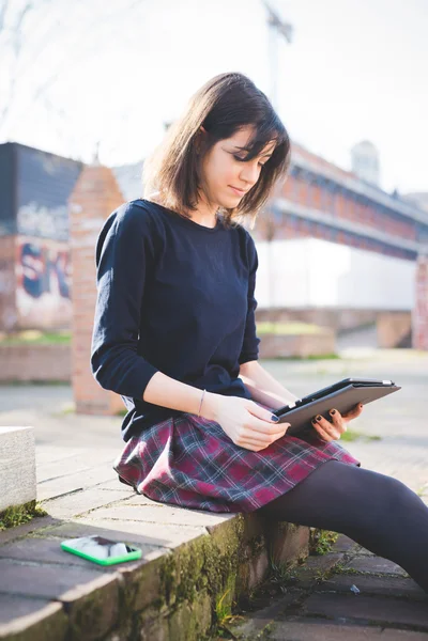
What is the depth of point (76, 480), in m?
2.867
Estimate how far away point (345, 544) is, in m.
2.959
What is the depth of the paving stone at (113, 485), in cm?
271.9
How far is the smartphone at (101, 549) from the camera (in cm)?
178.2
